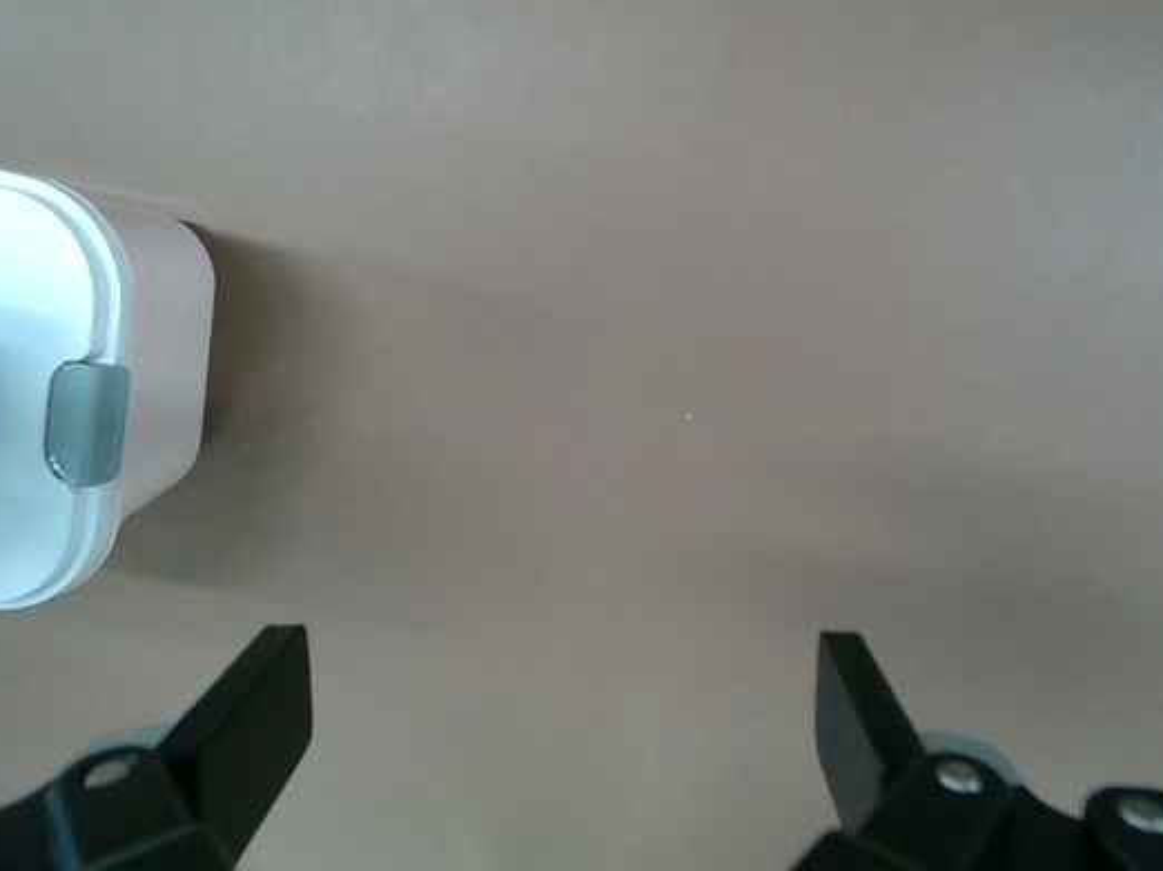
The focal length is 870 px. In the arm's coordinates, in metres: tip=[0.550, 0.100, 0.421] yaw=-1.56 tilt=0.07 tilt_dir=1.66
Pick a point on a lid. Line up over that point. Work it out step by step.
Lid: pixel (23, 290)
Where the gripper would land: (651, 353)
Offset right in the image ≈ -0.320 m
Offset up in the image ≈ 0.053 m
Image right, in the arm's axes = (cos(yaw), sin(yaw)) = (cos(-1.56), sin(-1.56)) = (0.011, -1.000)
Image up, in the arm's axes = (-sin(yaw), cos(yaw)) = (1.000, 0.011)
Move = offset right × image right + offset up × image up = -0.320 × (0.011, -1.000) + 0.053 × (1.000, 0.011) = (0.049, 0.321) m
New position = tip + move = (0.550, 0.100) + (0.049, 0.321) = (0.599, 0.421) m
Distance to move = √(0.049² + 0.321²) = 0.325 m
Lined up before the move (within 0.02 m)? 0.325 ≥ 0.02, so no
